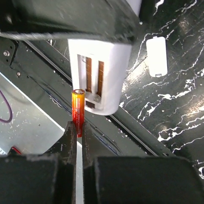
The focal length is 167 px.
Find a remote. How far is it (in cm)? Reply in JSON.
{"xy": [114, 70], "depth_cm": 11.3}
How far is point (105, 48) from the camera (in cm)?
10.1
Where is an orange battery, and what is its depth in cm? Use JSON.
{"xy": [78, 106], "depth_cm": 12.7}
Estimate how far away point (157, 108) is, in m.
0.309
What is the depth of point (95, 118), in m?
0.382
